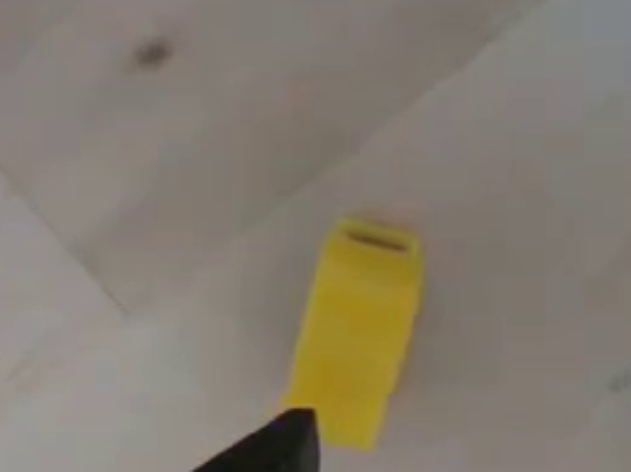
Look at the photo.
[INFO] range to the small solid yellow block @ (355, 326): 12.2 centimetres
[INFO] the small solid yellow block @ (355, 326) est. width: 1.7 centimetres
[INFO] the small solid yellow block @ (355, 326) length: 3.9 centimetres
